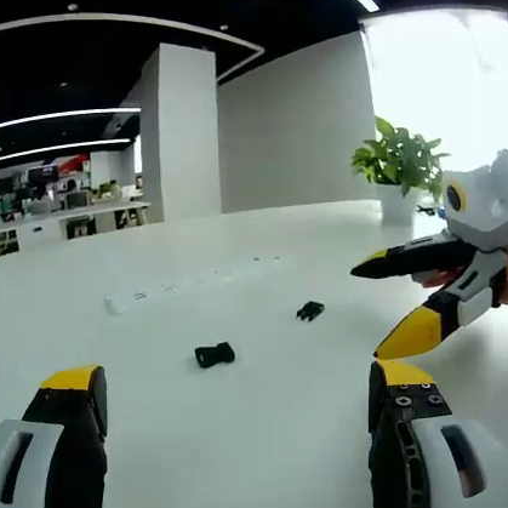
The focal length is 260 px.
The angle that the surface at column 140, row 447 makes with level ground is 0 degrees.
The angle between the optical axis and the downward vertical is 73 degrees.
